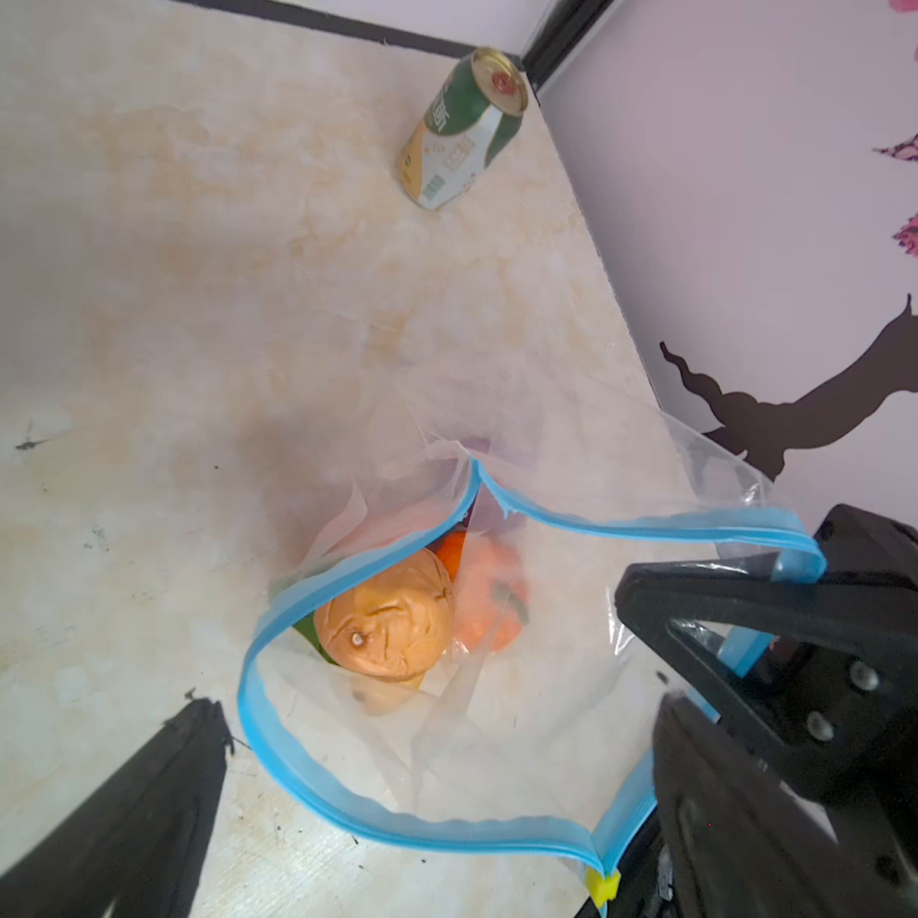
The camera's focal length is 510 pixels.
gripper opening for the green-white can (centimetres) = 6.4
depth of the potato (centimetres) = 25.8
